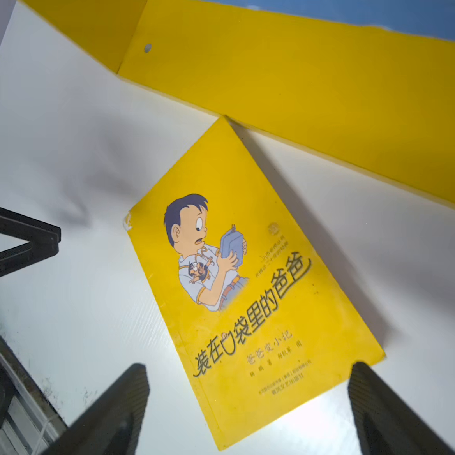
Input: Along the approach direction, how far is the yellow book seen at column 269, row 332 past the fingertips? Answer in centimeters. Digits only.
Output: 8.1
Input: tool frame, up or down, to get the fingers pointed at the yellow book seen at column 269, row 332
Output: down
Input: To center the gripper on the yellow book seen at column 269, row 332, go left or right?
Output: right
